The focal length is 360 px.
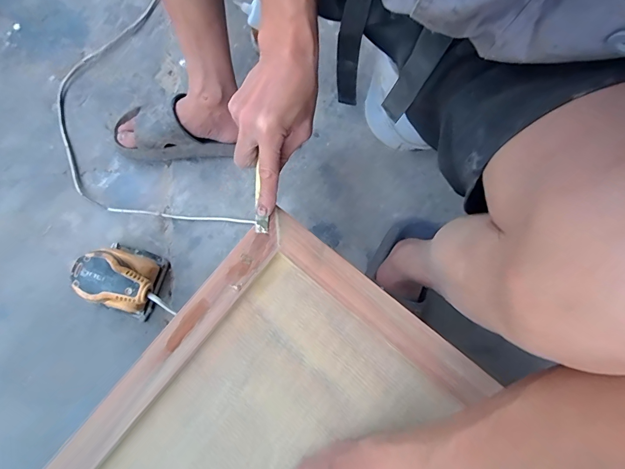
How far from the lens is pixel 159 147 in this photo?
598 millimetres

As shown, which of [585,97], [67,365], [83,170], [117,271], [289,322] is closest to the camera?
[585,97]

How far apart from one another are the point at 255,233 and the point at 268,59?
6.96 inches

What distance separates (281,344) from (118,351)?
0.360m

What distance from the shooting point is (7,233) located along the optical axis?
58.3 centimetres

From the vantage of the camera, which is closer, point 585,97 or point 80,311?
point 585,97

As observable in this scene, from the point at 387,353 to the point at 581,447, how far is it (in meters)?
0.181

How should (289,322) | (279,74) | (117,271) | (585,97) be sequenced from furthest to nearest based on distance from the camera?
1. (117,271)
2. (289,322)
3. (279,74)
4. (585,97)

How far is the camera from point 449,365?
1.215 feet

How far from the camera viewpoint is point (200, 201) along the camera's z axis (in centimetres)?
62.9

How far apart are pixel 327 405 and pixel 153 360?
0.180 m

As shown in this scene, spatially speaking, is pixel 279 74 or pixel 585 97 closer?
pixel 585 97

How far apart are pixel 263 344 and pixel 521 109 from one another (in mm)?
298

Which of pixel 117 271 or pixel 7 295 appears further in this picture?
pixel 7 295

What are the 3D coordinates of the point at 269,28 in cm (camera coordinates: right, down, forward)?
(-4.3, -20.0, 34.5)

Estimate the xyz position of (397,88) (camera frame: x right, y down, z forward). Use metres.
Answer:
(0.101, -0.176, 0.443)

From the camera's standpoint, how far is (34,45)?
0.677 m

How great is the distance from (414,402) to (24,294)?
635mm

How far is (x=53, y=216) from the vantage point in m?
0.607

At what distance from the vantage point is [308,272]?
38.2 cm

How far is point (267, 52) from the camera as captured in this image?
0.350 meters

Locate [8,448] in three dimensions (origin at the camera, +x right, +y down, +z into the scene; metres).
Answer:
(-0.483, 0.339, 0.523)

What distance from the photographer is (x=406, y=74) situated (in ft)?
1.347
